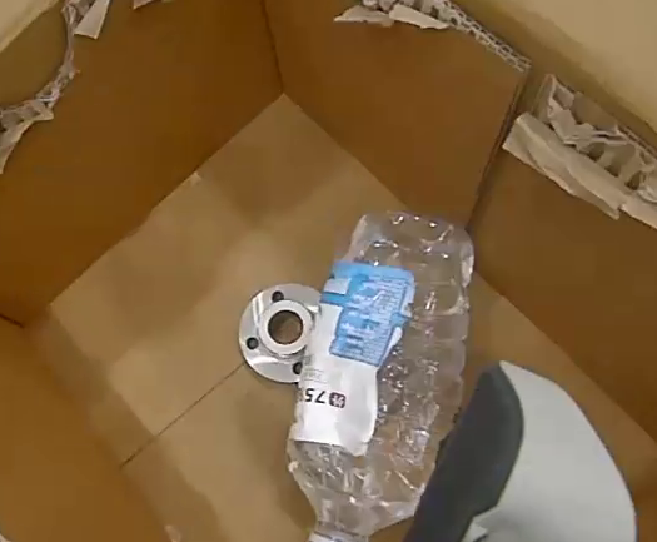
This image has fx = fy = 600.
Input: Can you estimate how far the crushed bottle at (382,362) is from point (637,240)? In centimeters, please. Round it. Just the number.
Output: 12
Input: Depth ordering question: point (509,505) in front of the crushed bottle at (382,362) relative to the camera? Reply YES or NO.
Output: YES
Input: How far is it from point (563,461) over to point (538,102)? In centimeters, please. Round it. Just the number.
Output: 15
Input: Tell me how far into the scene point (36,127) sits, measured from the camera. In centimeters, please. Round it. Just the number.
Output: 27
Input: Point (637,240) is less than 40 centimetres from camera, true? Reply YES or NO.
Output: YES
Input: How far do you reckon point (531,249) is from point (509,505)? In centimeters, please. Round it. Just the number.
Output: 21
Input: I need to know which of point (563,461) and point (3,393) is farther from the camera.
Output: point (3,393)
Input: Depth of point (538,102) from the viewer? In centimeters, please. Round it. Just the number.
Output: 21
